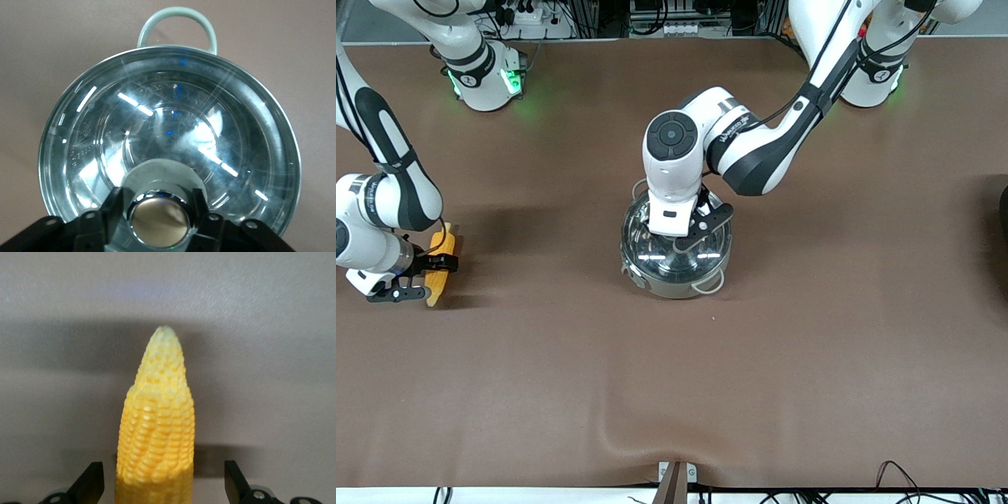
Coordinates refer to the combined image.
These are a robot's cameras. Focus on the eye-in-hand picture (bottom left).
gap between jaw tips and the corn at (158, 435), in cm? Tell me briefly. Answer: About 6.7 centimeters straight-line.
